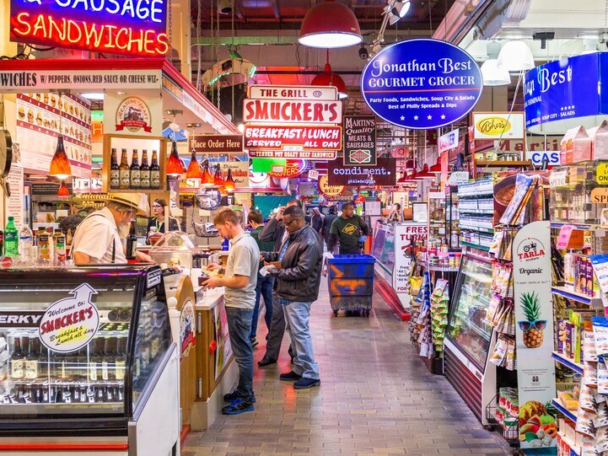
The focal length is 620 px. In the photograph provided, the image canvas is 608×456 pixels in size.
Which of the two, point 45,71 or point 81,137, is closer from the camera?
point 45,71

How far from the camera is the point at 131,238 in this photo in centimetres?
618

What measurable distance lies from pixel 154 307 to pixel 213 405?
2.07 meters

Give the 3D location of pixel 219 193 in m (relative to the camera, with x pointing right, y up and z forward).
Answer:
(-2.53, 1.05, 18.70)

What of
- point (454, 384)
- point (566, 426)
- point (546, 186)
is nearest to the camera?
point (566, 426)

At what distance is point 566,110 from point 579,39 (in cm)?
396

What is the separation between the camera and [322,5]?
19.4 feet

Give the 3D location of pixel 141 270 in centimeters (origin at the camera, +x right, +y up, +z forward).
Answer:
(-103, -27, 396)

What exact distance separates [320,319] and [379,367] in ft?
12.1

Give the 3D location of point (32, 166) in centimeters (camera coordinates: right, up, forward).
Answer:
(-341, 78, 784)

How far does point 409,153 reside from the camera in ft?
87.0

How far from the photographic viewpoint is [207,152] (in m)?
10.2

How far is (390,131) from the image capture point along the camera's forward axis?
2345 cm

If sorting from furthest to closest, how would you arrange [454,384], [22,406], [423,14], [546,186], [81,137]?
[423,14] → [81,137] → [454,384] → [546,186] → [22,406]

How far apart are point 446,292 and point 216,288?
107 inches

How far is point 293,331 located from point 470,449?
2497mm

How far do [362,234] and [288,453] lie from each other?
732 centimetres

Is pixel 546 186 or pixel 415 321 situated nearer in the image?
pixel 546 186

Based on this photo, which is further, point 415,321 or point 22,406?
point 415,321

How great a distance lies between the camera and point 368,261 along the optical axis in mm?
11332

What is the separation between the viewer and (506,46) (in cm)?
805

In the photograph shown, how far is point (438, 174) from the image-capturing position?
13617 mm

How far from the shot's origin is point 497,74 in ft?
27.7
